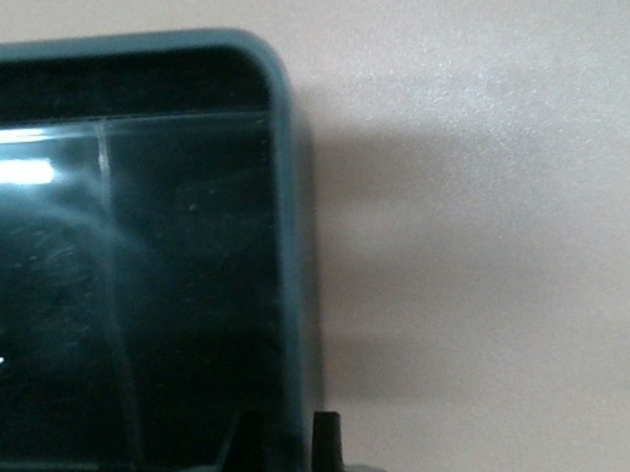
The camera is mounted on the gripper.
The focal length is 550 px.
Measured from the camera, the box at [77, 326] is 232 mm away.
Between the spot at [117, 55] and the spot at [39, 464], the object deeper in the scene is the spot at [39, 464].
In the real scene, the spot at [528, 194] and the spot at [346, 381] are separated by 111 mm, point to point.
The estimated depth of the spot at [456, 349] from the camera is 231 mm.
